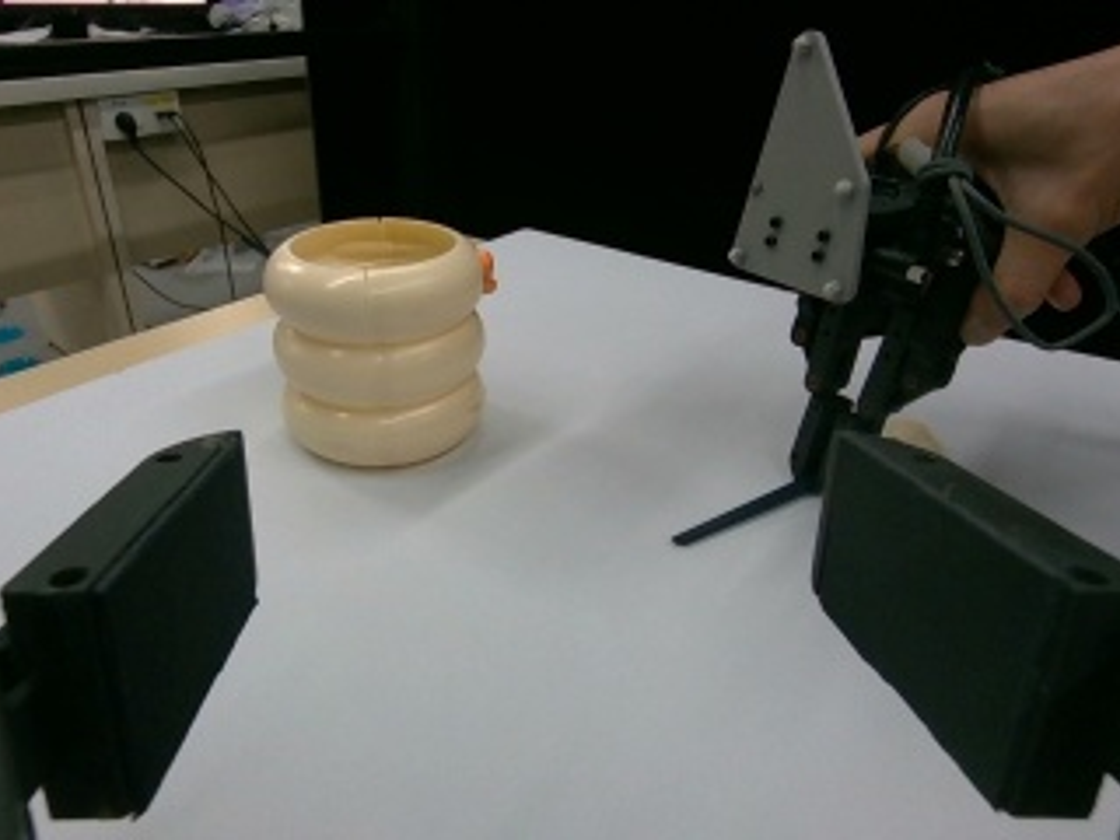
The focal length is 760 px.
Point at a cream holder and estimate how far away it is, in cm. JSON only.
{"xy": [376, 281], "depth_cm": 32.2}
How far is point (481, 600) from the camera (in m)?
0.292
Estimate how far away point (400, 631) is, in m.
0.278
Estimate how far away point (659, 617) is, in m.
0.284
